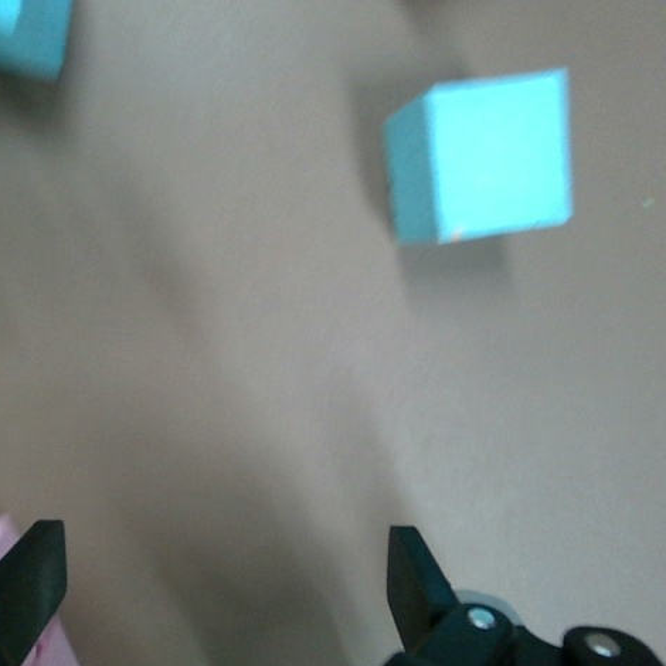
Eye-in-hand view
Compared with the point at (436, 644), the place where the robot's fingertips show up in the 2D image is higher.
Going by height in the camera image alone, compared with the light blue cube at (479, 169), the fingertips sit lower.
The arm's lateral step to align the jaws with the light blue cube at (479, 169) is 0.102m right.
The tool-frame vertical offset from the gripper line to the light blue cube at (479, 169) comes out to 0.130m up.
